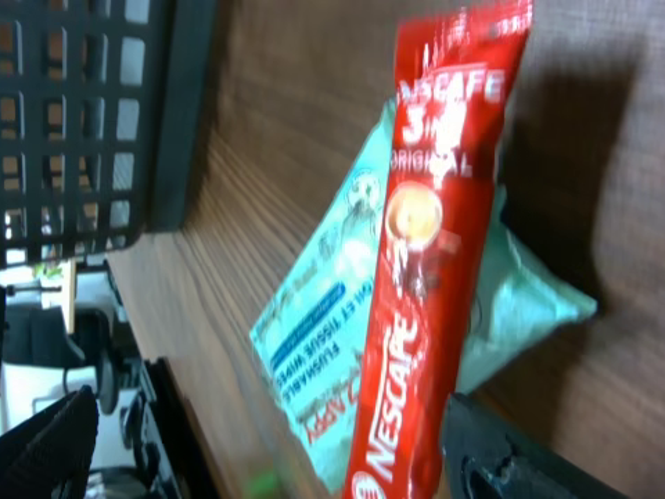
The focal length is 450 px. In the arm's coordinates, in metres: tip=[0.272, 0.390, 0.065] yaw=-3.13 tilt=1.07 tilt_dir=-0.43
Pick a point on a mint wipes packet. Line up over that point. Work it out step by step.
Mint wipes packet: pixel (308, 331)
Where the gripper would land: (411, 377)
Offset right in the image ≈ -0.049 m
Offset up in the image ≈ 0.002 m
Image right, in the arm's axes = (cos(yaw), sin(yaw)) = (cos(-3.13), sin(-3.13)) = (-1.000, -0.012)
Image up, in the arm's axes = (-sin(yaw), cos(yaw)) = (0.012, -1.000)
Move = offset right · image right + offset up · image up = -0.049 · (-1.000, -0.012) + 0.002 · (0.012, -1.000) = (0.049, -0.001) m
Target = tip + move = (0.272, 0.390) + (0.049, -0.001) = (0.321, 0.389) m
Length of the move = √(0.049² + (-0.001)²) = 0.049 m
Already lined up (within 0.02 m)? 0.049 ≥ 0.02, so no
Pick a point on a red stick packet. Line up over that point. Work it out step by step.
Red stick packet: pixel (459, 50)
Where the gripper would land: (411, 377)
Offset right in the image ≈ 0.011 m
Offset up in the image ≈ 0.081 m
Image right, in the arm's axes = (cos(yaw), sin(yaw)) = (cos(-3.13), sin(-3.13)) = (-1.000, -0.012)
Image up, in the arm's axes = (-sin(yaw), cos(yaw)) = (0.012, -1.000)
Move = offset right · image right + offset up · image up = 0.011 · (-1.000, -0.012) + 0.081 · (0.012, -1.000) = (-0.010, -0.081) m
Target = tip + move = (0.272, 0.390) + (-0.010, -0.081) = (0.262, 0.309) m
Length of the move = √((-0.010)² + (-0.081)²) = 0.082 m
Already lined up (within 0.02 m)? 0.082 ≥ 0.02, so no
